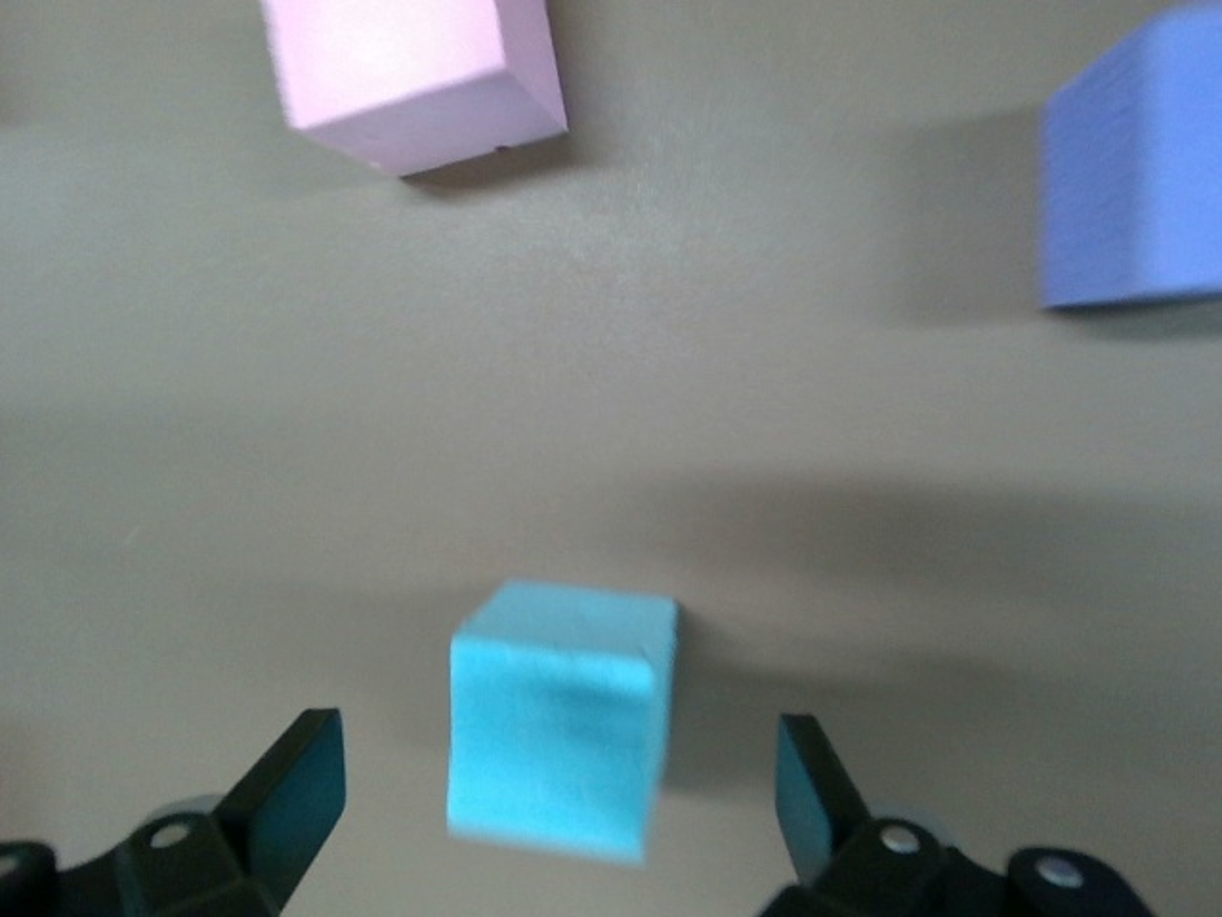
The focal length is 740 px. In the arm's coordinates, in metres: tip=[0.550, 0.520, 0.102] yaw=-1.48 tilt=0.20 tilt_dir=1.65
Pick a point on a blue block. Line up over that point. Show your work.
Blue block: at (560, 719)
Where the gripper would land: (616, 639)
Offset right in the picture ~ -0.015 m
Offset up in the picture ~ -0.021 m
Picture right, in the arm's axes = (cos(yaw), sin(yaw)) = (cos(-1.48), sin(-1.48)) = (0.091, -0.996)
Picture up, in the arm's axes = (-sin(yaw), cos(yaw)) = (0.996, 0.091)
Move = offset right * picture right + offset up * picture up = -0.015 * (0.091, -0.996) + (-0.021) * (0.996, 0.091) = (-0.022, 0.013) m
Goal = tip + move = (0.550, 0.520) + (-0.022, 0.013) = (0.528, 0.533) m
Length of the move = sqrt((-0.022)**2 + 0.013**2) = 0.026 m
Lined up before the move (within 0.02 m)? 0.026 >= 0.02, so no
